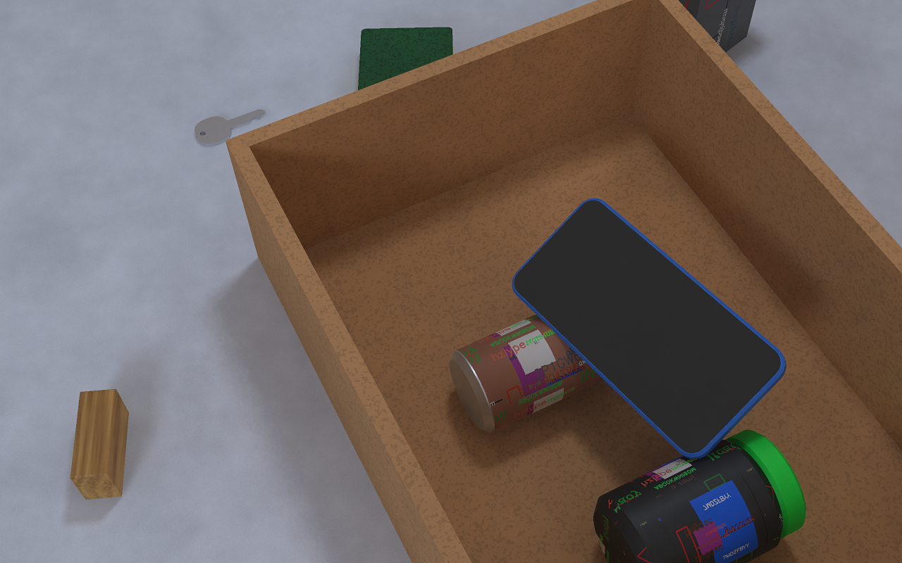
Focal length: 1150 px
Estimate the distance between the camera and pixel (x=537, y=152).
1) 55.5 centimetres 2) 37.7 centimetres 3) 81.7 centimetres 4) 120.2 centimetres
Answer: 3)
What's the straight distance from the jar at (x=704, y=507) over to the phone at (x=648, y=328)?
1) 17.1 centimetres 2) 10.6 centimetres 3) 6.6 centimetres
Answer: 2)
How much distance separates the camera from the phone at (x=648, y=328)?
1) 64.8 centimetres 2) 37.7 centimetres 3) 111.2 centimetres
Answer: 1)
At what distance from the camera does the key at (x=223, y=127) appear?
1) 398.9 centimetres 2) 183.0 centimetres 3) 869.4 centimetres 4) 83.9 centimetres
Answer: 4)
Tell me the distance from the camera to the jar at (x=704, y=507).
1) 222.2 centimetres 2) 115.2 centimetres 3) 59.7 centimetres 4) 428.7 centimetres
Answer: 3)
